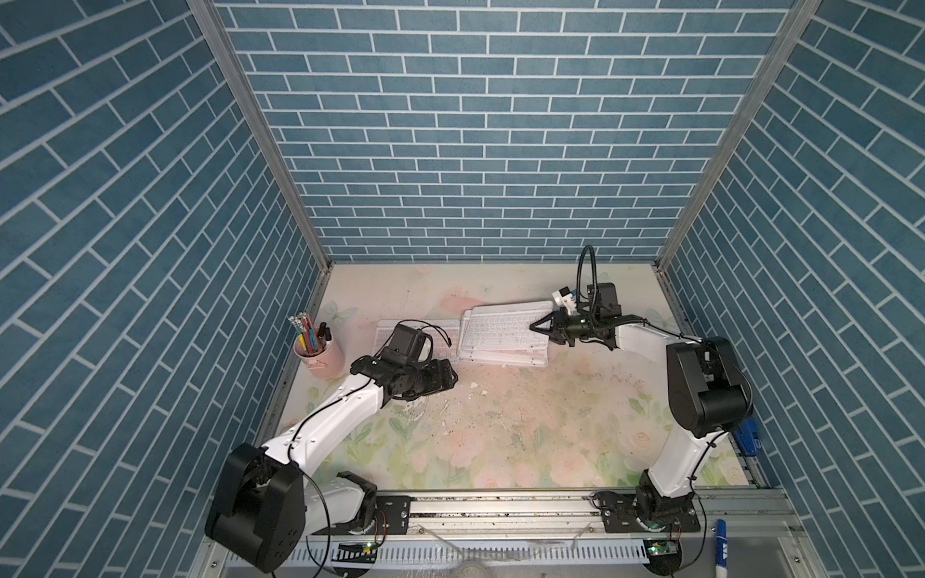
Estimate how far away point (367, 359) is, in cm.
62.0
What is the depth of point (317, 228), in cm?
116.1
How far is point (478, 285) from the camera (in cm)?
117.2
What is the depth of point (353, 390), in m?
0.546
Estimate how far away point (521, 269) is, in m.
1.219
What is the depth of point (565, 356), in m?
1.004
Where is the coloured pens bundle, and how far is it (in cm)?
(313, 342), 88.9 cm
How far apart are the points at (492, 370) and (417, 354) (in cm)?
33.5
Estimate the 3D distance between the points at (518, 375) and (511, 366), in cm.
3.2
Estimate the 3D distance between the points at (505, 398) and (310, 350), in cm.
51.1
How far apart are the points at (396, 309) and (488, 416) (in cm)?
44.0
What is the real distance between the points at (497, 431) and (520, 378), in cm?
15.7
